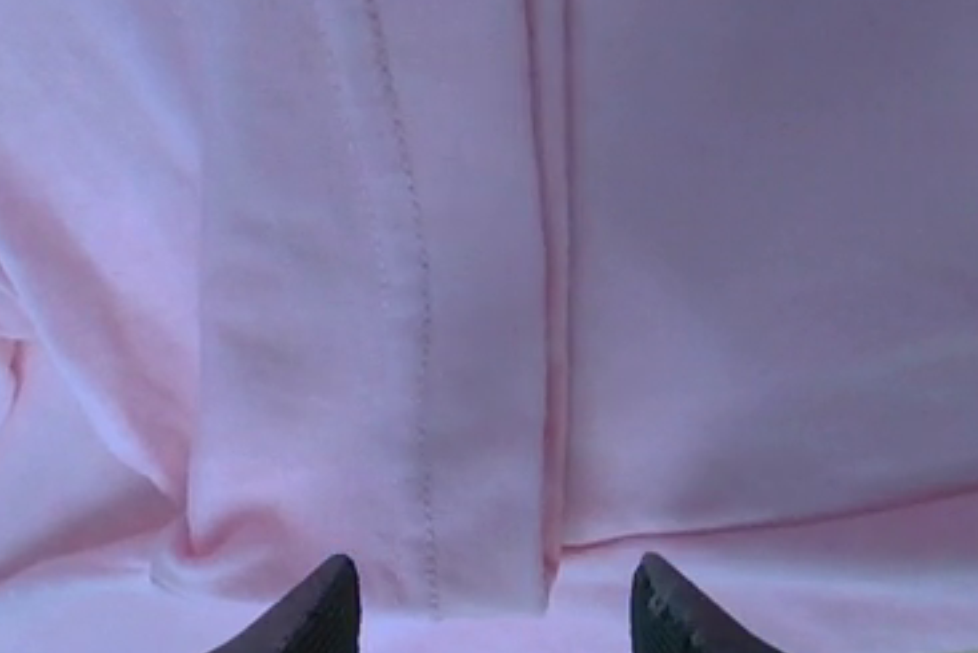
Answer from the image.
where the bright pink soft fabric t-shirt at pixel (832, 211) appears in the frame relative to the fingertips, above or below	above
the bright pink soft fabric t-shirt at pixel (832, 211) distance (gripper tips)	6.8 cm
